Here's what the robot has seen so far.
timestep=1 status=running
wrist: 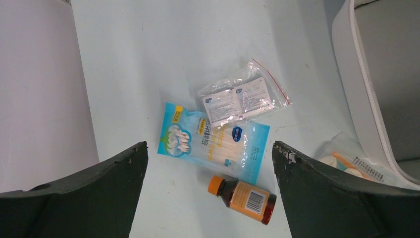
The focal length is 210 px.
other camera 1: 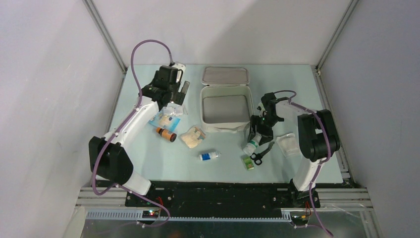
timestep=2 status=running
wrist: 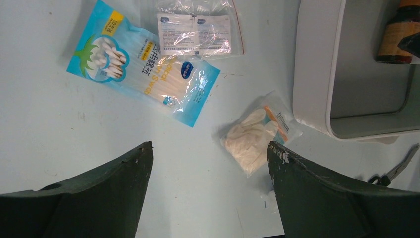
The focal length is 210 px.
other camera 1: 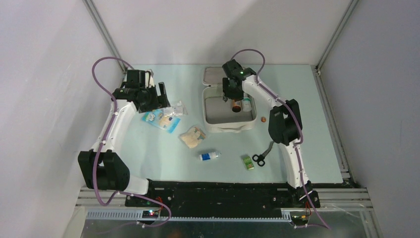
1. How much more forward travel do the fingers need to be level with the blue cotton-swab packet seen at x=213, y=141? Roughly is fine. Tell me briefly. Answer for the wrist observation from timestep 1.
4 in along the approach axis.
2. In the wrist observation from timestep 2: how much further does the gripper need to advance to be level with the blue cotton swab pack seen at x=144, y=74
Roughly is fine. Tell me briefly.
Around 6 in forward.
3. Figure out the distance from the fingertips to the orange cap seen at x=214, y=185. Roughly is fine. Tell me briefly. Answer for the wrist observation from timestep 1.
8 in from the fingertips.
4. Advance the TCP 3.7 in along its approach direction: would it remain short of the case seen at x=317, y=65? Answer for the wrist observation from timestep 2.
Yep
